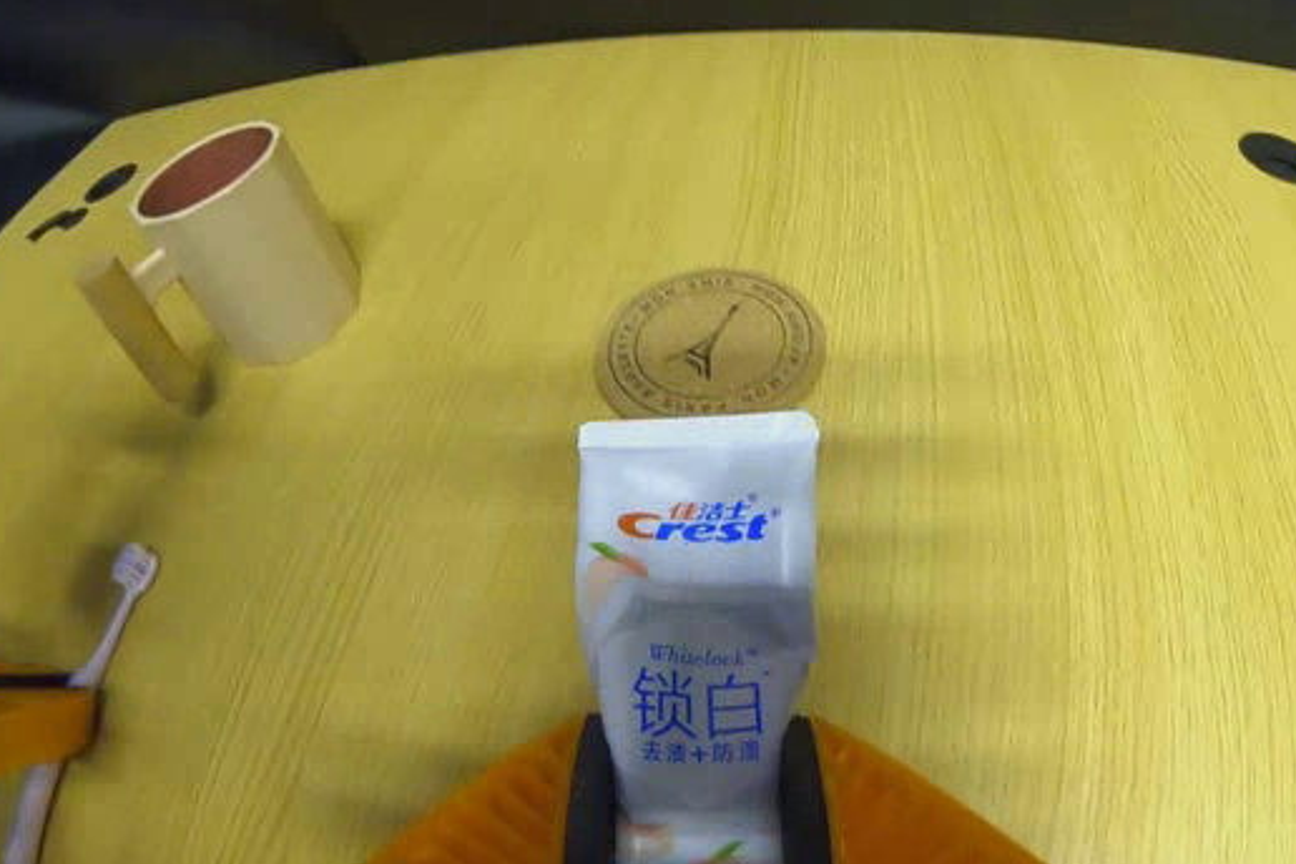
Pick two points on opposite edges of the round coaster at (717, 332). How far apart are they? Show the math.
Real span ≈ 8.9 cm
Edges: (601, 342), (822, 342)
Span in the image = 822 - 601 = 221 px
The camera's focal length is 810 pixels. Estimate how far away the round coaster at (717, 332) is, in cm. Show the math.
Depth = focal length * real span / span in the image = 810 * 8.9 / 221 = 32.6 cm
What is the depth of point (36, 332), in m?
0.403
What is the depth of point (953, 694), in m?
0.212
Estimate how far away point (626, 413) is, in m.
0.301
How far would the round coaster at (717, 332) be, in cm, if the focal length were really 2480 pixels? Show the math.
Depth = focal length * real span / span in the image = 2480 * 8.9 / 221 = 99.9 cm
